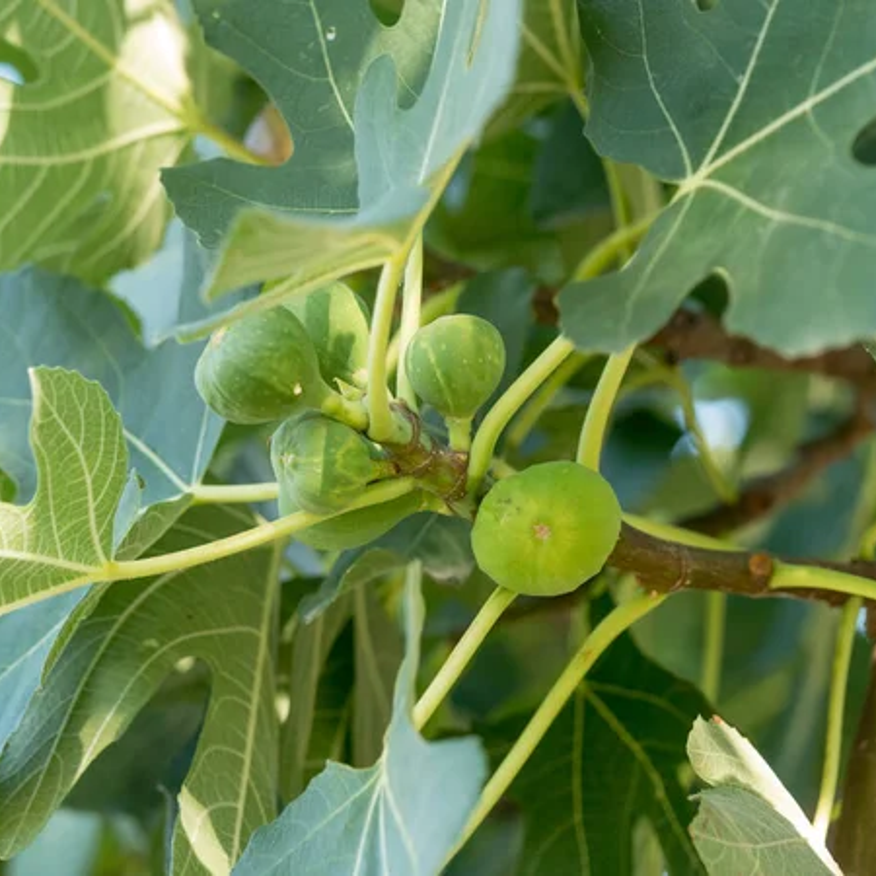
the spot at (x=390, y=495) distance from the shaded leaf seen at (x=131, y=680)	136mm
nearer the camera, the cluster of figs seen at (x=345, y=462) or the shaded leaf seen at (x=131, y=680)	the cluster of figs
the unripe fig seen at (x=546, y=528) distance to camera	464mm
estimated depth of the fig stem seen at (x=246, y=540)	497mm
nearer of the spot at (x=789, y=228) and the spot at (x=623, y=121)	the spot at (x=789, y=228)
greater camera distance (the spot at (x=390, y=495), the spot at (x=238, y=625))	the spot at (x=238, y=625)
